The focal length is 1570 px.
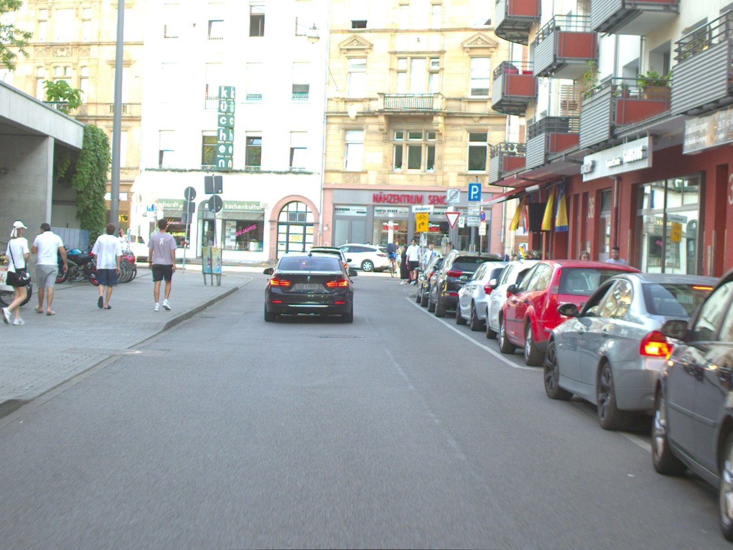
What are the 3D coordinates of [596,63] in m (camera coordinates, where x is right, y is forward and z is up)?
(6.46, 44.21, 5.92)

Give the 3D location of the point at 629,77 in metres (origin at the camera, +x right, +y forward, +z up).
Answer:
(6.88, 41.09, 5.14)

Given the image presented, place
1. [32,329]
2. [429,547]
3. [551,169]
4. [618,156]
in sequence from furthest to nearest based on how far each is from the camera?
[551,169], [618,156], [32,329], [429,547]

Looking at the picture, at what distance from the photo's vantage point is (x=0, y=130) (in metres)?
36.3

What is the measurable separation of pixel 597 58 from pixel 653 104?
1024 centimetres

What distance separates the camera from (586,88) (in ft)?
144

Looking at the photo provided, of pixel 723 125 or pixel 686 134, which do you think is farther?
pixel 686 134

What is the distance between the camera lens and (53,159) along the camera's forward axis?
44.9 metres

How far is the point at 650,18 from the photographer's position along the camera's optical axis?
35.2m

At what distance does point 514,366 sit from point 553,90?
34718mm

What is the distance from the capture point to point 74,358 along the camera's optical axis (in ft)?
64.7

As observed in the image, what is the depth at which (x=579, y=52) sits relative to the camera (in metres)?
44.0

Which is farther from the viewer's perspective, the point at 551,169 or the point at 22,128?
the point at 551,169

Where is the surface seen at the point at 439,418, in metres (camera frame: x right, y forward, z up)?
(0.65, 14.06, -1.27)

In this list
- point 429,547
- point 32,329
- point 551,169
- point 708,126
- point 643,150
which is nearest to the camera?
point 429,547

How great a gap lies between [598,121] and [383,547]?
3011cm

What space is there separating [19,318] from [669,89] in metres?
15.1

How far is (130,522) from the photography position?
8610 millimetres

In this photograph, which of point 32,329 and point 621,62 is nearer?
point 32,329

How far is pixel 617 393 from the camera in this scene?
14094 mm

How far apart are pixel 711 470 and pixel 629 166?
25409 mm

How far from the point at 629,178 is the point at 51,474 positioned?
31.3 m

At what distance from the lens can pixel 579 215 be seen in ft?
160
